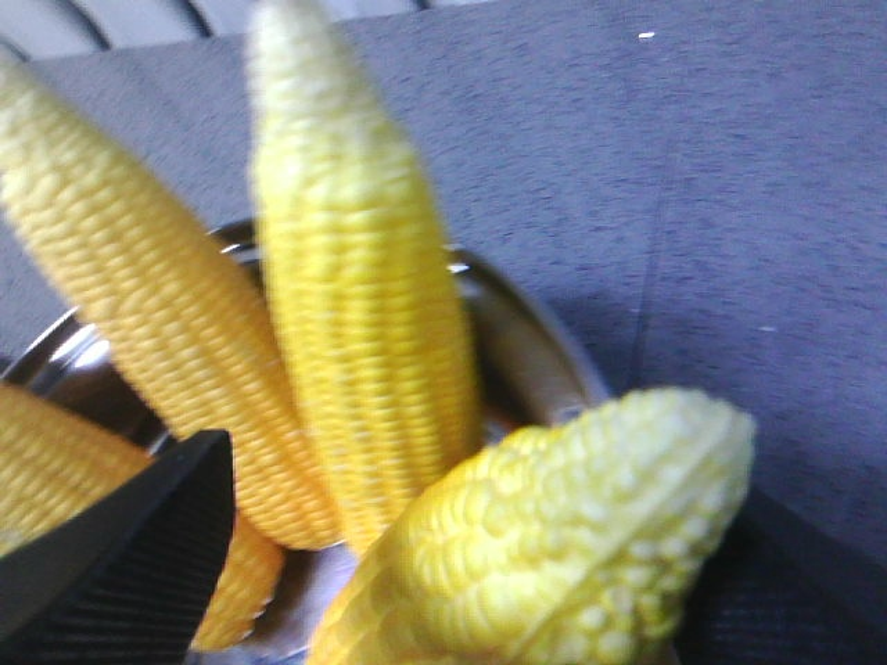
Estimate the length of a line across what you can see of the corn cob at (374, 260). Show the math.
Physical span ≈ 4.1 cm
Opposite edges: (266, 289), (444, 243)
Span in the image = sqrt((444 - 266)^2 + (289 - 243)^2) = 184 px
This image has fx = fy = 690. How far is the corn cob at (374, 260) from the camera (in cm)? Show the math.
Distance from the camera = focal length * physical span / span in the image = 690 * 4.1 / 184 = 15.4 cm
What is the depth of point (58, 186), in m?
0.176
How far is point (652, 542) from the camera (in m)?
0.087
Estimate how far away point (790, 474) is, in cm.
26.7
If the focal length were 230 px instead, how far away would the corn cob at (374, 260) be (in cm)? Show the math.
Distance from the camera = focal length * physical span / span in the image = 230 * 4.1 / 184 = 5.1 cm
